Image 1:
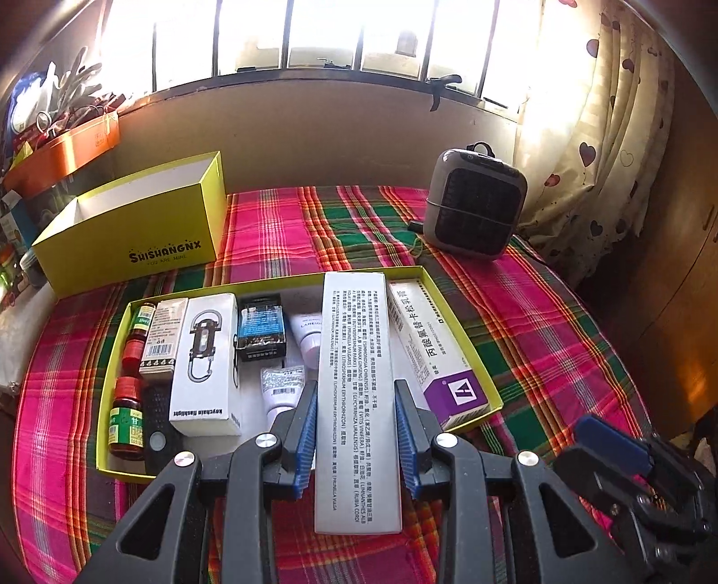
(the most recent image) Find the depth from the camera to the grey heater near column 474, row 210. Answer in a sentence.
Seen from the camera, the grey heater near column 474, row 210 lies at a depth of 0.285m.
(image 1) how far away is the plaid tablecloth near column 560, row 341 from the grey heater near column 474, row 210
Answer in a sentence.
The actual distance between the grey heater near column 474, row 210 and the plaid tablecloth near column 560, row 341 is close to 0.184m.
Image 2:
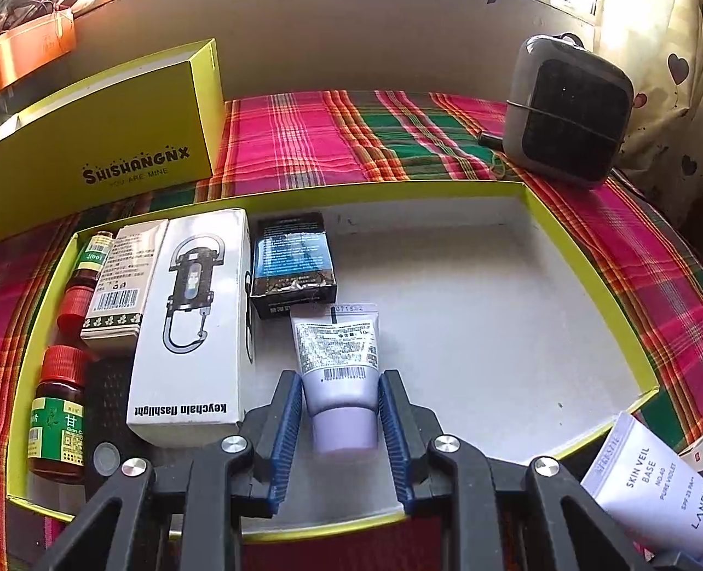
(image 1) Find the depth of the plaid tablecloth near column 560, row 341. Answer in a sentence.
The distance from the camera to the plaid tablecloth near column 560, row 341 is 0.255m.
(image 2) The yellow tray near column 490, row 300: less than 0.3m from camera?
Yes
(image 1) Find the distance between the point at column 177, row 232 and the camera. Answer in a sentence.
The point at column 177, row 232 is at a depth of 0.234m.
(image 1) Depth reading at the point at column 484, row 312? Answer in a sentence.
The point at column 484, row 312 is at a depth of 0.269m.
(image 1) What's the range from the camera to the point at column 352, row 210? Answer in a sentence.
Relative to the camera, the point at column 352, row 210 sits at a depth of 0.388m.
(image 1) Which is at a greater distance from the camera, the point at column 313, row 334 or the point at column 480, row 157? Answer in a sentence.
For the point at column 313, row 334 versus the point at column 480, row 157, the deeper object is the point at column 480, row 157.
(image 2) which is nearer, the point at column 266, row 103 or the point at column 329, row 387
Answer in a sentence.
Between the point at column 266, row 103 and the point at column 329, row 387, the one that comes first in depth is the point at column 329, row 387.
